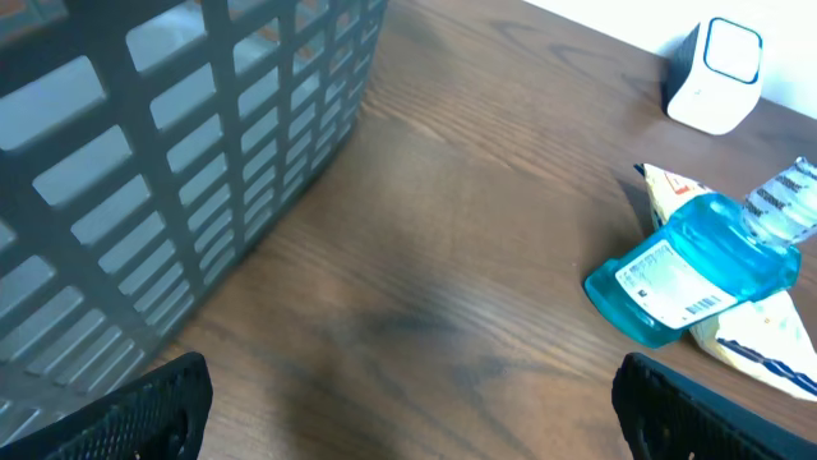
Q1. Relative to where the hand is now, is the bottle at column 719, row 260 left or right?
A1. right

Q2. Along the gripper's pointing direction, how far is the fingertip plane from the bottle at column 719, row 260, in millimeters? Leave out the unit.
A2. 152

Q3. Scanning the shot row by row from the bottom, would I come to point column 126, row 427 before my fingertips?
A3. yes

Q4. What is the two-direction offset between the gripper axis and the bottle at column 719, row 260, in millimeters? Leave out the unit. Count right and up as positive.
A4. [192, -57]

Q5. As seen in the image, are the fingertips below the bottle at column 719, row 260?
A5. yes

